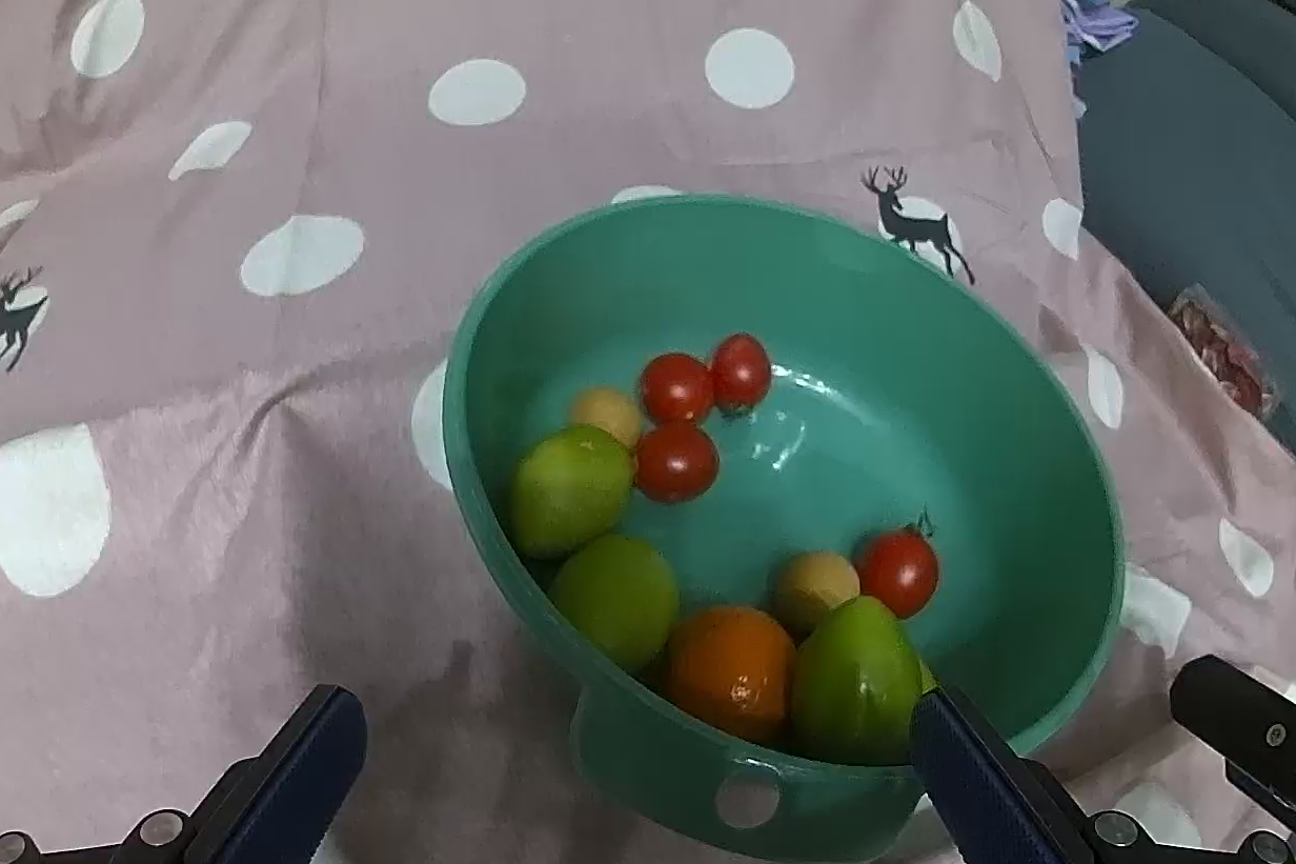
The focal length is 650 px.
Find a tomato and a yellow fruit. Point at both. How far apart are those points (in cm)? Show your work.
Tomato: pixel (676, 459), depth ≈ 21.6 cm
Yellow fruit: pixel (601, 406), depth ≈ 22.3 cm
Difference across the image ≈ 3.2 cm
Depth difference = 22.3 - 21.6 = 0.7 cm
Straight-line distance = sqrt(difference across the image^2 + depth difference^2) = sqrt(3.2^2 + 0.7^2) = 3.3 cm
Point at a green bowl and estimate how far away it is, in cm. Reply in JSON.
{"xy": [905, 402], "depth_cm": 25.2}
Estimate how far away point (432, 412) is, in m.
0.226
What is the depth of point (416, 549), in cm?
19.8
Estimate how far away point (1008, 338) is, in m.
0.208
